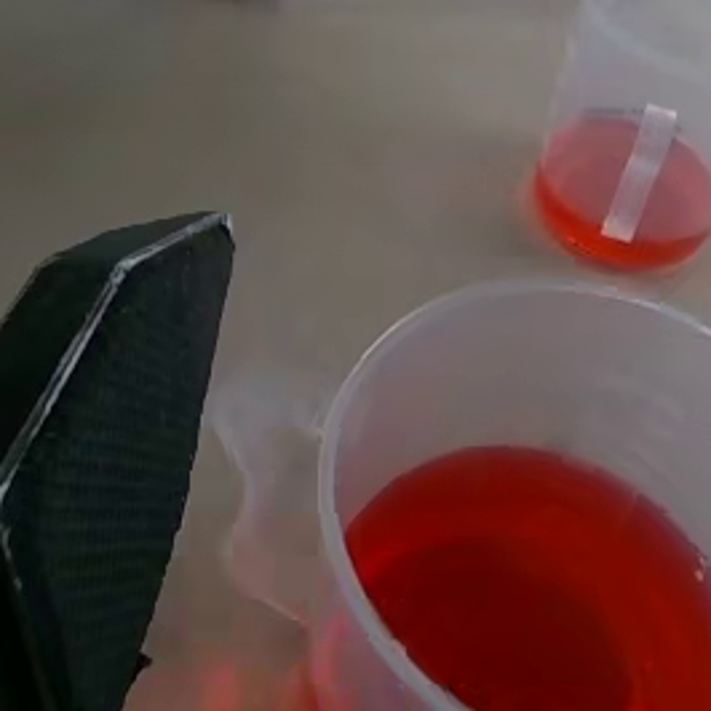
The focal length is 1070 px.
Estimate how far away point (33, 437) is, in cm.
6.3
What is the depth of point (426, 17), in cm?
41.6
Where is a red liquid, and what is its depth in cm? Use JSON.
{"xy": [581, 167], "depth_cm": 33.1}
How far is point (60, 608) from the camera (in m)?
0.066
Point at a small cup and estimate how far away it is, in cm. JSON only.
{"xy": [669, 68], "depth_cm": 30.2}
